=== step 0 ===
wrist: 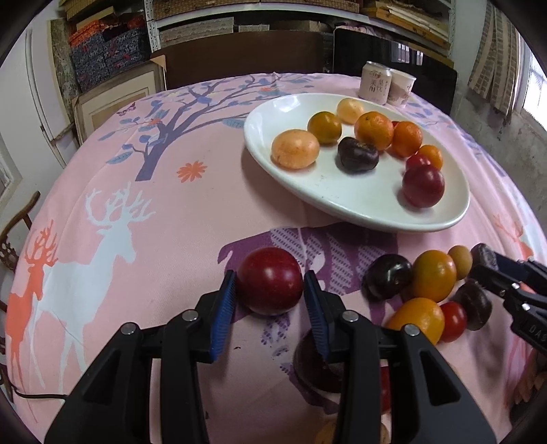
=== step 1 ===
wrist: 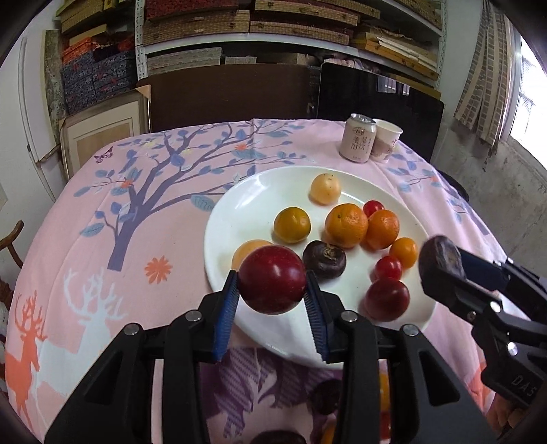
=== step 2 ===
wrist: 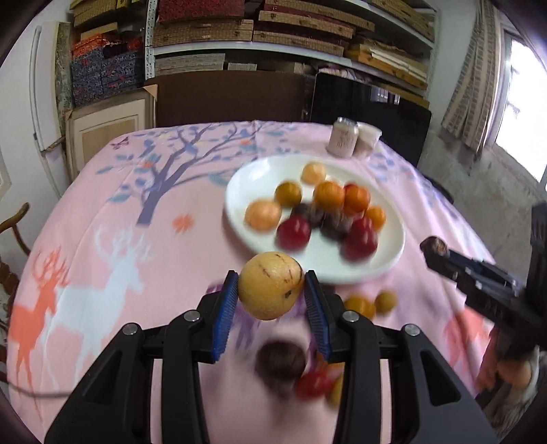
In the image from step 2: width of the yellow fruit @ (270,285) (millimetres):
35
